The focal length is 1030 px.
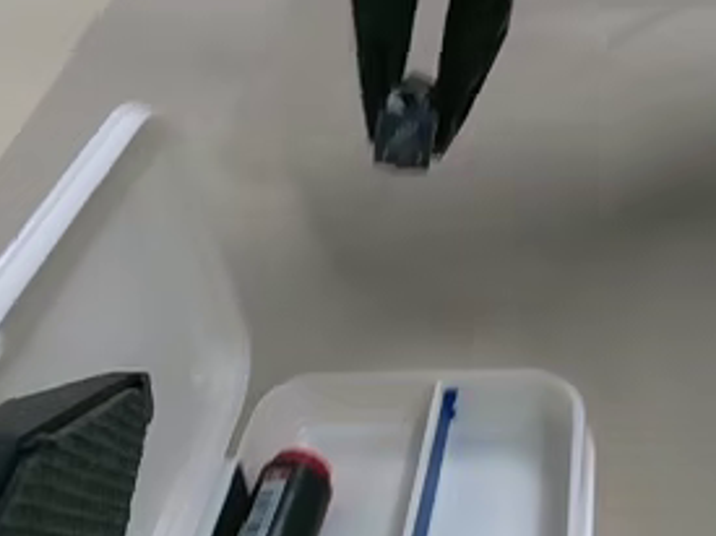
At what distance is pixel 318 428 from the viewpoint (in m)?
0.27

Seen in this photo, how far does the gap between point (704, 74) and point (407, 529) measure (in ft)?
0.73

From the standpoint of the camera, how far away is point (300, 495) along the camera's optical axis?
0.23m

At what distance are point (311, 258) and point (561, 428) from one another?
0.11 metres

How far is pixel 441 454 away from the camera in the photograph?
0.25 m

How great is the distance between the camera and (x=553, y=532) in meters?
0.22

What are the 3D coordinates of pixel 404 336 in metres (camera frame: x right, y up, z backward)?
(0.013, -0.019, -0.286)

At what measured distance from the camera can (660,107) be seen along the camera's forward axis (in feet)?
1.15

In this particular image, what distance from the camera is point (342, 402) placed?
0.27 meters

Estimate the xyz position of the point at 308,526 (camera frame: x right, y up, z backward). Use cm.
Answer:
(-1.1, -5.8, -22.9)

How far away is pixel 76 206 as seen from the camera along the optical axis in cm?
18.4

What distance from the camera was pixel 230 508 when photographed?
0.785 ft

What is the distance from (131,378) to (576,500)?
0.457 feet

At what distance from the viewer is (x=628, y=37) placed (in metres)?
0.40

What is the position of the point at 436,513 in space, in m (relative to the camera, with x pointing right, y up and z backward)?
(0.018, -0.057, -0.233)
